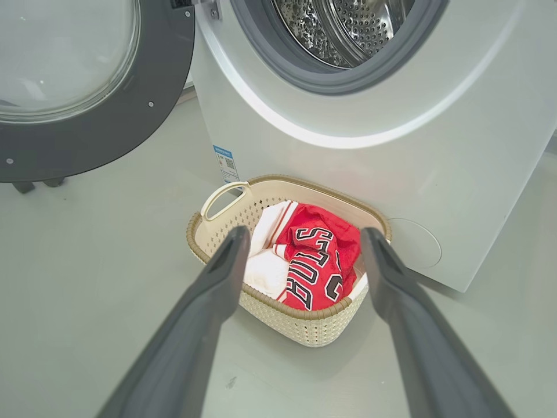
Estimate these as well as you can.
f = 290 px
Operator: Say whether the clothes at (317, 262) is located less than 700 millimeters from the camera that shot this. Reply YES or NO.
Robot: YES
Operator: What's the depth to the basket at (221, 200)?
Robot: 545 millimeters
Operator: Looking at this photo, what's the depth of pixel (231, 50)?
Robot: 515 millimeters
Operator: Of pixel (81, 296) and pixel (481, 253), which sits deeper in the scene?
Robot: Pixel (81, 296)
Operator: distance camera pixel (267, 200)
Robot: 577 millimeters
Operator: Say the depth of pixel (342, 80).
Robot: 414 millimeters
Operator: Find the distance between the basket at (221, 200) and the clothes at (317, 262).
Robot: 220 millimeters
